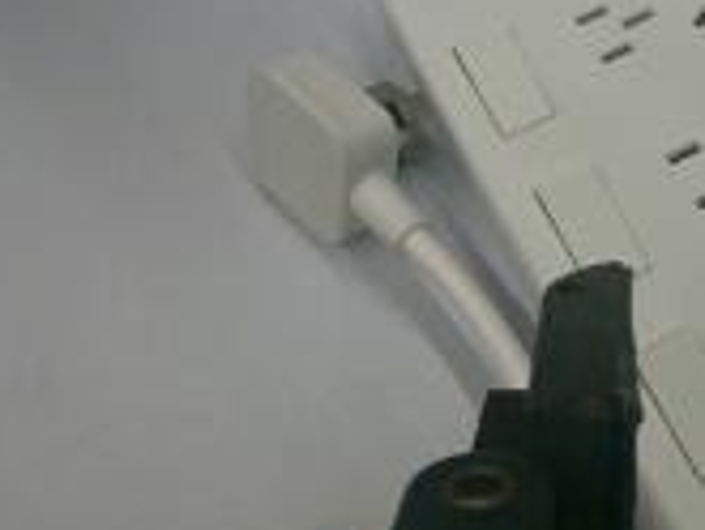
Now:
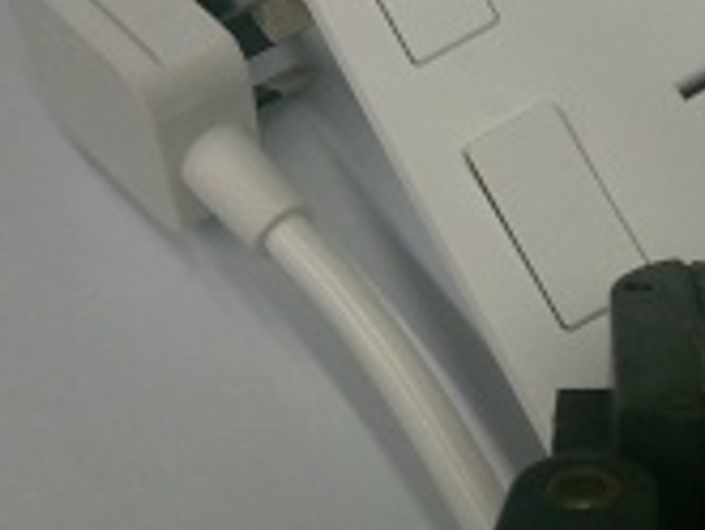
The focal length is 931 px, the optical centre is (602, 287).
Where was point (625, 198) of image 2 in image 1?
[634, 221]
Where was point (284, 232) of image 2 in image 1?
[416, 238]
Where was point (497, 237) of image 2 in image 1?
[554, 242]
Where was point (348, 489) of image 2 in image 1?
[441, 414]
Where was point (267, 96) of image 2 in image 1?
[400, 157]
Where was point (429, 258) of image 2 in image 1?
[499, 268]
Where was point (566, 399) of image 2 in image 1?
on the gripper
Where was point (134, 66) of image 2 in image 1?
[335, 130]
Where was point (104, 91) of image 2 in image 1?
[308, 147]
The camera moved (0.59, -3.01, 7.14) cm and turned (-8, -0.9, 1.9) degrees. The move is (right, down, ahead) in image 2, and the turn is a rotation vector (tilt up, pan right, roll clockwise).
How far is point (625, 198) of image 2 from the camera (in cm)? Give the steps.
Same point in image 1: (634, 221)
Lens distortion: small
Without the rotation = (634, 221) rotated by (8, 0.9, -1.9) degrees = (645, 87)
Disparity in y = 87 - 198 = -111 px
Pixels from centre = 87 - 287 = -200 px
Depth = (focal length · move down - pixels from centre · move ahead) / disparity = (931 · (-3.01) - (-200) · 7.14) / (-111) = (-2802.31 - (-1428)) / (-111) = -1374.31 / (-111) = 12.4 cm
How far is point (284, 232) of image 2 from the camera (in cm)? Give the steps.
Same point in image 1: (416, 238)
Lens distortion: small
Without the rotation = (416, 238) rotated by (8, 0.9, -1.9) degrees = (424, 112)
Disparity in x = 424 - 284 = 140 px
Pixels from centre = 424 - 602 = -178 px
Depth = (focal length · move right - pixels from centre · move ahead) / disparity = (931 · 0.59 - (-178) · 7.14) / 140 = (549.29 - (-1270.92)) / 140 = 1820.21 / 140 = 13.0 cm
